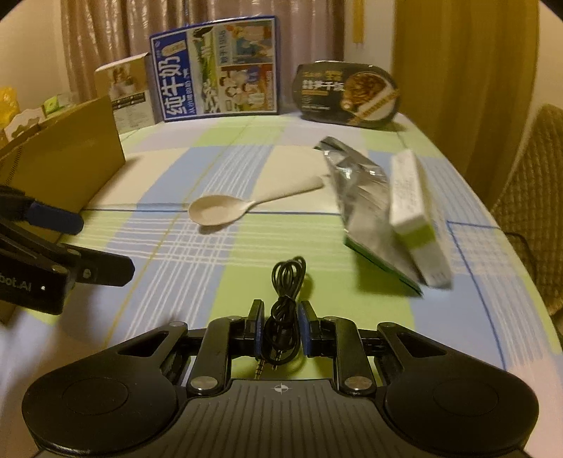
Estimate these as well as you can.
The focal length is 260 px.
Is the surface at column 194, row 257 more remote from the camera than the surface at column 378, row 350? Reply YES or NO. YES
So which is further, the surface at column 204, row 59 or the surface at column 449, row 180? The surface at column 204, row 59
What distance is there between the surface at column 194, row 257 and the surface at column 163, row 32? 518 millimetres
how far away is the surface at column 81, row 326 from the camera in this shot 165 millimetres
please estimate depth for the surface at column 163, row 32 384 millimetres
